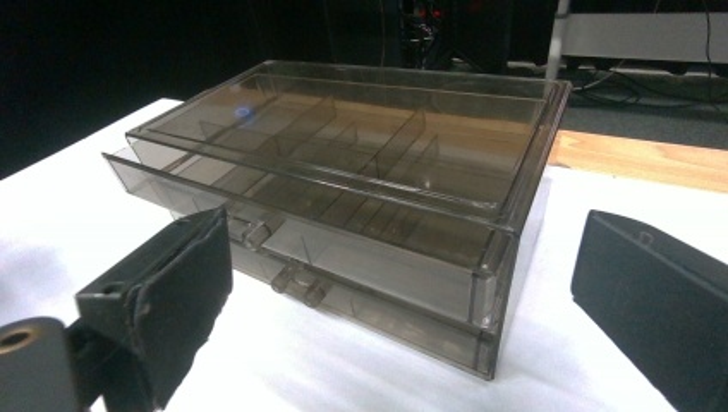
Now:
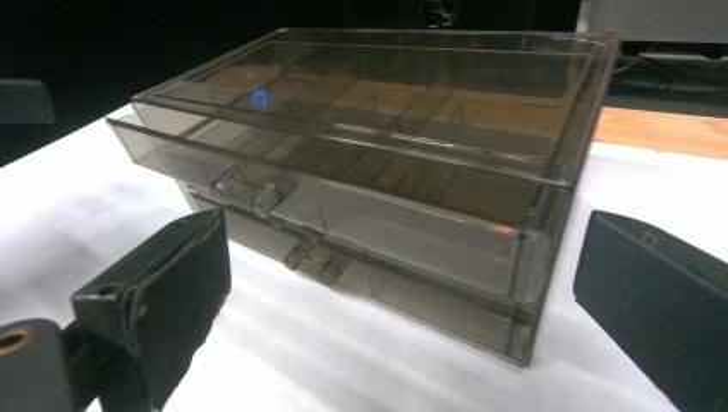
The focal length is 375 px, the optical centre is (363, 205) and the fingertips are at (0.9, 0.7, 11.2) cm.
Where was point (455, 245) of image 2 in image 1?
[421, 280]
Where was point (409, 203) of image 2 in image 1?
[379, 243]
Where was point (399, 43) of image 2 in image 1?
[376, 81]
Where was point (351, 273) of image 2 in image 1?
[333, 296]
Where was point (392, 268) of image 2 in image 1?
[370, 292]
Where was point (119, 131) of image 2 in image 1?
[114, 165]
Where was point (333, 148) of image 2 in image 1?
[313, 188]
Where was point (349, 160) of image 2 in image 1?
[327, 200]
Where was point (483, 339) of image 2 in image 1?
[452, 355]
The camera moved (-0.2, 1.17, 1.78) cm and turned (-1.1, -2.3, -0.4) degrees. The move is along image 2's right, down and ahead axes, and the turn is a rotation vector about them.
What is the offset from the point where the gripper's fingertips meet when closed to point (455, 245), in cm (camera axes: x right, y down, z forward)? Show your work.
In image 1: (421, 280)
Lens distortion: small
Without the rotation = (421, 280) rotated by (1.1, 2.3, 0.4) degrees = (436, 273)
Parallax in y = 273 - 245 = 28 px
Pixels from centre = 273 - 205 = 68 px
Depth = (focal length * move down - pixels from centre * move ahead) / parallax = (375 * 1.17 - 68 * 1.78) / 28 = (438.75 - 121.04) / 28 = 317.71 / 28 = 11.3 cm
Right of the camera = (x - centre x) * depth / focal length = (455 - 363) * 11.3 / 375 = 2.8 cm
Down from the camera = (y - centre y) * depth / focal length = (245 - 205) * 11.3 / 375 = 1.2 cm
From the fingertips = (right, down, depth) - fingertips = (2.8, 1.2, 11.3) - (0.9, 0.7, 11.2) = (1.9, 0.5, 0.1) cm
Between the fingers? yes
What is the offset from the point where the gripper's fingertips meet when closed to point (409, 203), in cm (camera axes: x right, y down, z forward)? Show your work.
In image 1: (379, 243)
Lens distortion: small
Without the rotation = (379, 243) rotated by (1.1, 2.3, 0.4) degrees = (394, 236)
Parallax in y = 236 - 203 = 33 px
Pixels from centre = 236 - 205 = 31 px
Depth = (focal length * move down - pixels from centre * move ahead) / parallax = (375 * 1.17 - 31 * 1.78) / 33 = (438.75 - 55.18) / 33 = 383.57 / 33 = 11.6 cm
Right of the camera = (x - centre x) * depth / focal length = (409 - 363) * 11.6 / 375 = 1.4 cm
Down from the camera = (y - centre y) * depth / focal length = (203 - 205) * 11.6 / 375 = -0.1 cm
From the fingertips = (right, down, depth) - fingertips = (1.4, -0.1, 11.6) - (0.9, 0.7, 11.2) = (0.5, -0.8, 0.4) cm
Between the fingers? maybe
